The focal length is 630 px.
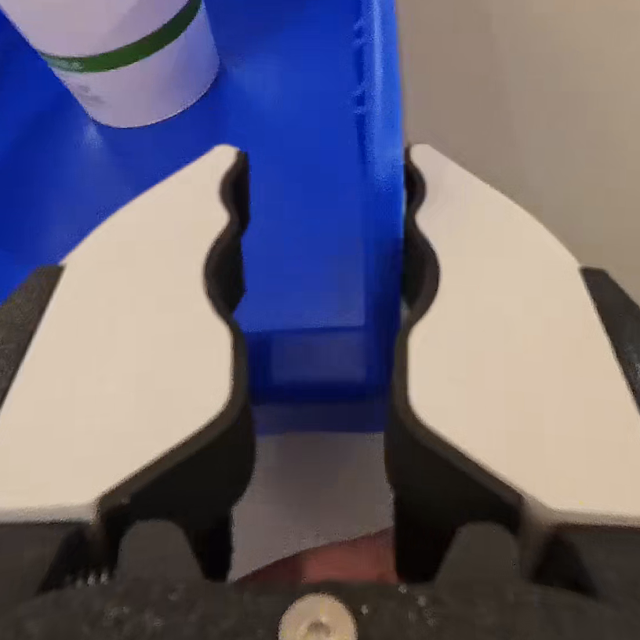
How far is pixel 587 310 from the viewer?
8.7cm

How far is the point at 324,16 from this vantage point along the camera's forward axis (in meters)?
0.255

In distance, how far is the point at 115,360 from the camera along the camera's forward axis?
0.080m

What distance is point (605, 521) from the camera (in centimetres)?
6.6

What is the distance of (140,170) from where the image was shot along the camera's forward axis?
23.4cm

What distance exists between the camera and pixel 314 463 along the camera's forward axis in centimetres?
18.0

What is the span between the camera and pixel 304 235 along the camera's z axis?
20.9 cm
